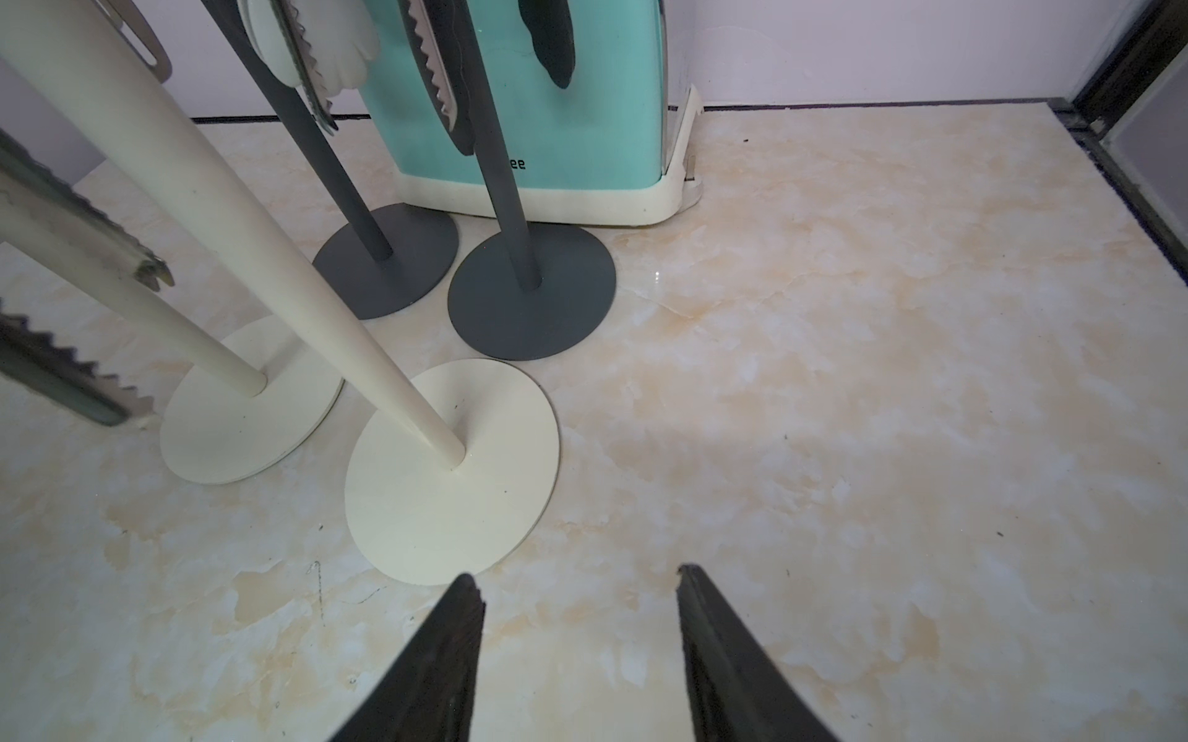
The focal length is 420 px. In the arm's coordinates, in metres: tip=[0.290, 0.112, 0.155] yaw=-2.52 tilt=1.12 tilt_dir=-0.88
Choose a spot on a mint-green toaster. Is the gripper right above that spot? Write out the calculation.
Mint-green toaster: pixel (578, 96)
Going straight down, the gripper lands at: (618, 650)
Offset right in the image ~ -0.005 m
Offset up in the image ~ 0.284 m
Image right, in the arm's axes = (cos(yaw), sin(yaw)) = (cos(-2.52), sin(-2.52)) = (-0.813, -0.582)
Image up, in the arm's axes = (-sin(yaw), cos(yaw)) = (0.582, -0.813)
Move = offset right * image right + offset up * image up = -0.005 * (-0.813, -0.582) + 0.284 * (0.582, -0.813) = (0.169, -0.228) m
New position = tip + move = (0.290, 0.112) + (0.169, -0.228) = (0.459, -0.116) m
Length of the move = sqrt(0.169**2 + (-0.228)**2) = 0.284 m
Lined up (within 0.02 m)? 0.284 >= 0.02, so no
